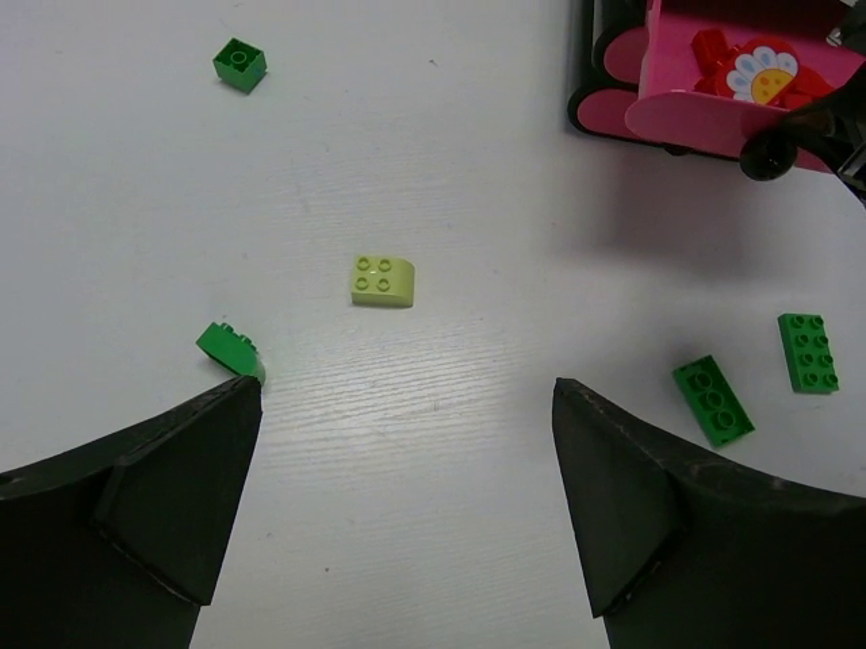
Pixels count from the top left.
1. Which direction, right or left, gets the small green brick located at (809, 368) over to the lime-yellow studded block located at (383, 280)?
left
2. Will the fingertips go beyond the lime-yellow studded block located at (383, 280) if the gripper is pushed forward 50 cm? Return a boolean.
true
